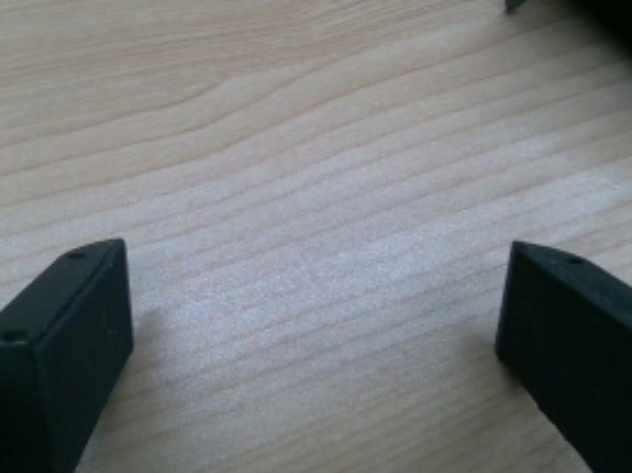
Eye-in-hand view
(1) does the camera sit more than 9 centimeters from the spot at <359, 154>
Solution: Yes.
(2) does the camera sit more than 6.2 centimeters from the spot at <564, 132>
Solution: Yes.
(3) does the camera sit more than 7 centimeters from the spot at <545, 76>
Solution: Yes.
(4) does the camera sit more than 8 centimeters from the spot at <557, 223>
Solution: Yes.
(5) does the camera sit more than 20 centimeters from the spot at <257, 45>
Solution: No.
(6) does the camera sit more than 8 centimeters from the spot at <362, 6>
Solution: Yes.
